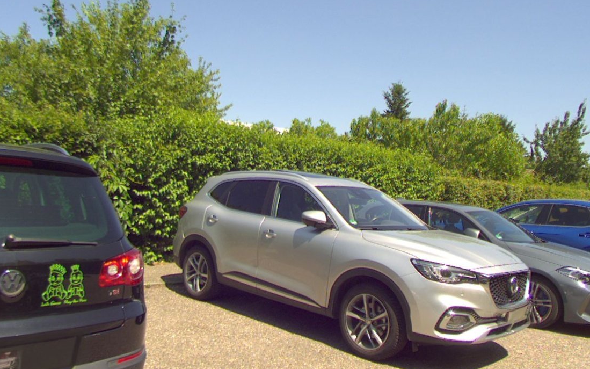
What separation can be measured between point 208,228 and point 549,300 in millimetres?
4269

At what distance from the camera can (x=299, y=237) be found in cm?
559

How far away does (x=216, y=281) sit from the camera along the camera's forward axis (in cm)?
662

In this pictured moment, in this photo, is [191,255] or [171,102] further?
[171,102]

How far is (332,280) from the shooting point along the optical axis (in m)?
5.18

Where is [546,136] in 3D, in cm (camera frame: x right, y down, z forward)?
(1361, -246, 2984)

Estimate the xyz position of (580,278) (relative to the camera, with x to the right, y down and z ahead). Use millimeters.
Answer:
(3362, 1072, 6434)

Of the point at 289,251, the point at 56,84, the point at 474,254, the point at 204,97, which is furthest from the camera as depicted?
the point at 204,97

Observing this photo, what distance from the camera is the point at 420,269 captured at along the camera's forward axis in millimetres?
4606

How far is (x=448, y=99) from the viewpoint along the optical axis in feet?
60.6

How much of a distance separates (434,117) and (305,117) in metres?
27.3

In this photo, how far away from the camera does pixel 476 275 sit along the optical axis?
4.63 metres

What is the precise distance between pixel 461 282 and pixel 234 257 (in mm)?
2685

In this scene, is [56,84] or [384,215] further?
[56,84]

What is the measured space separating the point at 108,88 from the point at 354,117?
41.3 feet

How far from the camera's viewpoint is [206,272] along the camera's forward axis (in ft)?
21.9

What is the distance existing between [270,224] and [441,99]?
14001mm

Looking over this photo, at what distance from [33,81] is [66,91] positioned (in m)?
0.60

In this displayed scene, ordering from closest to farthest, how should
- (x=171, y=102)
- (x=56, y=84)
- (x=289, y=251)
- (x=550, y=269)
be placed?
(x=289, y=251) < (x=550, y=269) < (x=56, y=84) < (x=171, y=102)

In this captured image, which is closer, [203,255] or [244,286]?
[244,286]

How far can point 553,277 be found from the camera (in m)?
6.62

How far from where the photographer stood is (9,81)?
1004 cm

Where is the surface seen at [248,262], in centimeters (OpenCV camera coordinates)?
(-53, 87, 609)
